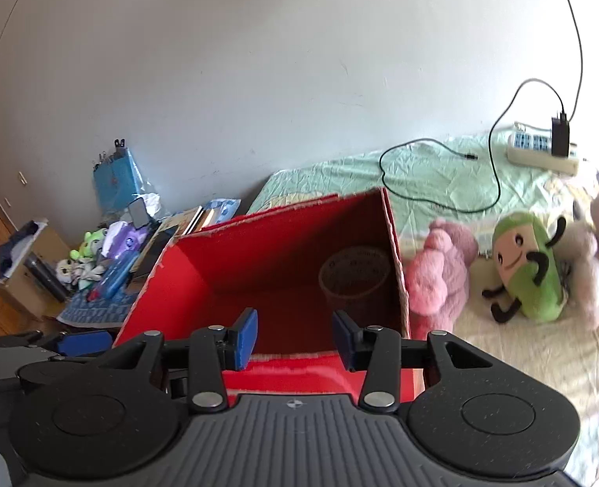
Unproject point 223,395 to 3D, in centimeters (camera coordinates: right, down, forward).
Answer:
(-1.6, 3.3, 5.6)

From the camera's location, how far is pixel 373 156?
25.31 inches

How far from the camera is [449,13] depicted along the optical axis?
0.398 meters

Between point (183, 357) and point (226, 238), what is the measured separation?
0.971ft

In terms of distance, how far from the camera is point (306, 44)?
0.526 meters

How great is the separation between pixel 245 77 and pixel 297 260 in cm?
48.3

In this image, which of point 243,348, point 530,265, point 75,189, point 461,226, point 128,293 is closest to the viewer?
point 243,348

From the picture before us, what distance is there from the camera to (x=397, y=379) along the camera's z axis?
64 millimetres

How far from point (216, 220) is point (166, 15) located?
0.557 meters

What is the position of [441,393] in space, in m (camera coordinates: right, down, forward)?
(0.032, 0.034, 0.054)

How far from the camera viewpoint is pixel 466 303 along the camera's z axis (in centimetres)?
29.3

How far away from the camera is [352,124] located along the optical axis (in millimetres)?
629

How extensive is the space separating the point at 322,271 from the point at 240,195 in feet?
1.853

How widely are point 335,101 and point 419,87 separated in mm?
193

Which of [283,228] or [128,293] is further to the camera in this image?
[128,293]

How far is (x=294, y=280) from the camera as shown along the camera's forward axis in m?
0.408

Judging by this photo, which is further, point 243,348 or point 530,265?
point 530,265

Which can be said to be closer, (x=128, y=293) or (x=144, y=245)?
(x=128, y=293)

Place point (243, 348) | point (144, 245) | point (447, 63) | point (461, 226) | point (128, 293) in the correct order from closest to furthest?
point (243, 348) → point (461, 226) → point (447, 63) → point (128, 293) → point (144, 245)

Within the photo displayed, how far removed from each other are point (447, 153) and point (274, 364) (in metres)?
0.554

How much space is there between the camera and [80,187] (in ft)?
3.195

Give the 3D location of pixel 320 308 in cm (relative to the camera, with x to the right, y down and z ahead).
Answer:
(2.6, 8.3, 36.9)

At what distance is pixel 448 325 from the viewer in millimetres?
252
